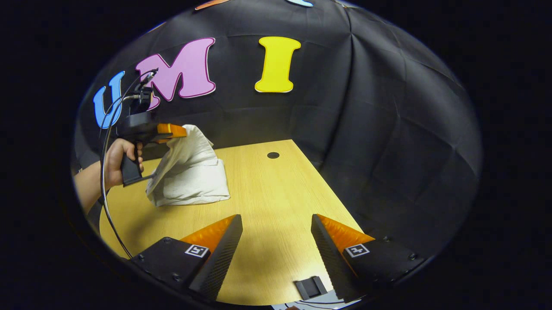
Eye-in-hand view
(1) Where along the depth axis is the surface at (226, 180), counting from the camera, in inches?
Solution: ~18.5 in
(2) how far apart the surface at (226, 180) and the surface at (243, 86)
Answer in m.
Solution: ~0.428 m
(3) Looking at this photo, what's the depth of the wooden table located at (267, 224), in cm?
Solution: ~34.3 cm
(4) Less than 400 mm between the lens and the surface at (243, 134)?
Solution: No
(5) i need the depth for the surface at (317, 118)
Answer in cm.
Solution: ~69.5 cm
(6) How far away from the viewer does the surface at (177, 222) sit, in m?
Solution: ~0.300 m
